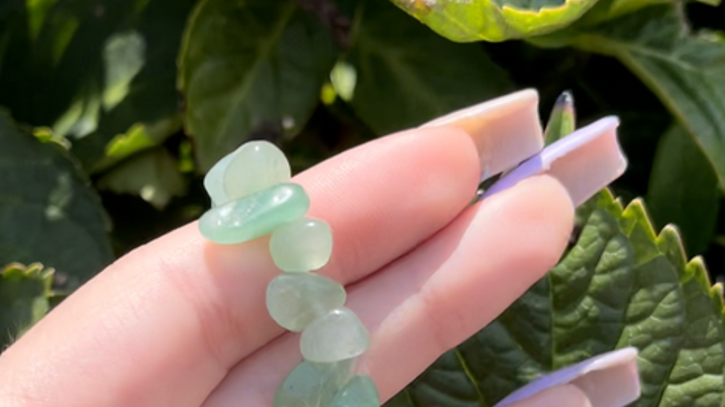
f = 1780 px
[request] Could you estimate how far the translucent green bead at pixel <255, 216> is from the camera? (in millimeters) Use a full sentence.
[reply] The translucent green bead at pixel <255, 216> sits 256 mm from the camera.
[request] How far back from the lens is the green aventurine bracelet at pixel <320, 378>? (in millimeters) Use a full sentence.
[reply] Looking through the camera, the green aventurine bracelet at pixel <320, 378> is about 262 mm away.
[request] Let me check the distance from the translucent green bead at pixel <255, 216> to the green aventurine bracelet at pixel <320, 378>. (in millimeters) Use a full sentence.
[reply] The actual distance between the translucent green bead at pixel <255, 216> and the green aventurine bracelet at pixel <320, 378> is close to 26 mm.
